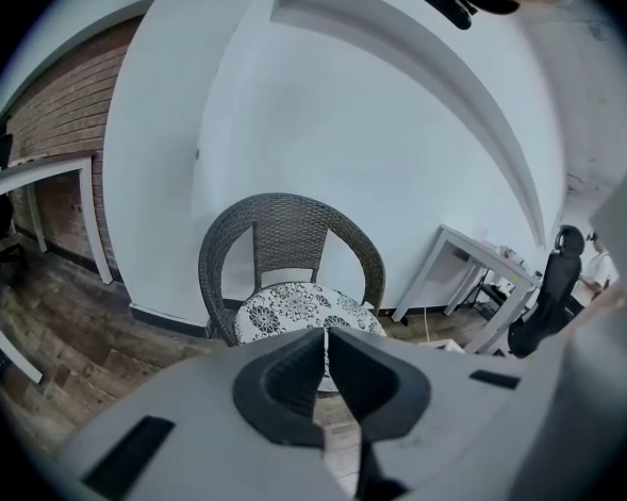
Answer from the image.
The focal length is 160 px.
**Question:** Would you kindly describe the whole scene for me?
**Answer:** The fisheye view shows a room with white walls, a brick section on the left and a wood-look floor. A woven chair stands in the middle, with pale tables to either side and a black office chair on the right. The gripper's black jaws fill the lower part of the view.

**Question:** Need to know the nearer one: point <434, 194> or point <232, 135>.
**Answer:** Point <232, 135>

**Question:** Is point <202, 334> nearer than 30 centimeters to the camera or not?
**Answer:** No

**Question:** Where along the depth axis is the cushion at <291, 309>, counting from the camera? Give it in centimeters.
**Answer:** 47.4 centimeters

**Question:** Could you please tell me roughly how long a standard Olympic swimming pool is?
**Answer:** A standard Olympic swimming pool is 50 metres long.

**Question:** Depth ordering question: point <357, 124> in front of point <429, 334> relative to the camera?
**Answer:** Yes

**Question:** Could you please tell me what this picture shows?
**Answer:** It shows a wide-angle view from a gripper with black jaws, facing a woven chair with a patterned seat in front of a white wall.

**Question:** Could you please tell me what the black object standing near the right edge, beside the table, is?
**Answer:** It is a black office chair with a headrest.

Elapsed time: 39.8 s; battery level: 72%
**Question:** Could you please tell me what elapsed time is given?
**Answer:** The elapsed time given is 39.8 s.

